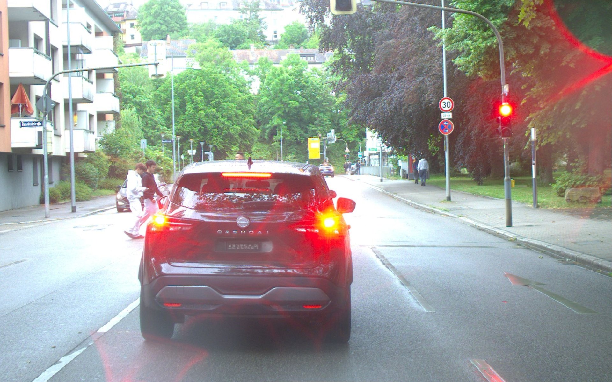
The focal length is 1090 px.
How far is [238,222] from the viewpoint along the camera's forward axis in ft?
28.9

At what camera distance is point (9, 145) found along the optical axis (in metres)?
41.2

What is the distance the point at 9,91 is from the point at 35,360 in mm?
35124

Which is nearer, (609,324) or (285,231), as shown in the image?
(285,231)

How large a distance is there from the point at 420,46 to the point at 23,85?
18.7 m

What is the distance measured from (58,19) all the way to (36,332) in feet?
128

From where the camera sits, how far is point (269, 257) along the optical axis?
29.0ft

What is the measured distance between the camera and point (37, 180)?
48406mm

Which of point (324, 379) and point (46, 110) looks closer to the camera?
point (324, 379)

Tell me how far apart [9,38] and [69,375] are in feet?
119

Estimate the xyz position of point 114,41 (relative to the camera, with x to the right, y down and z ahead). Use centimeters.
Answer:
(-1247, -955, 7184)

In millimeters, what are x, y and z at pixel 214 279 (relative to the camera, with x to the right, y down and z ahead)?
(-718, 740, 8784)

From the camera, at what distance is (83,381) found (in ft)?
26.1

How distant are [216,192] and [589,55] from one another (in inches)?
1167

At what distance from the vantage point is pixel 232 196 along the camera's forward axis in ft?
29.2

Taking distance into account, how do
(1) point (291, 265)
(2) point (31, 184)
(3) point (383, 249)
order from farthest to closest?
(2) point (31, 184) > (3) point (383, 249) > (1) point (291, 265)

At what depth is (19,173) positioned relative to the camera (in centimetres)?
4502

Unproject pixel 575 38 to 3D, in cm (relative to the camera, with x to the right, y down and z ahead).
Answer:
(920, -502, 3703)

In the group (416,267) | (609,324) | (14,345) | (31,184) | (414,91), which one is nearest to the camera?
(14,345)

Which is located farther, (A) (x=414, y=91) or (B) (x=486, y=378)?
(A) (x=414, y=91)

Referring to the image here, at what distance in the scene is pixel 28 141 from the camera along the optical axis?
1709 inches

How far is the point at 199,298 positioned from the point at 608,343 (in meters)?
3.78

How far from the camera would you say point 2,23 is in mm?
42159
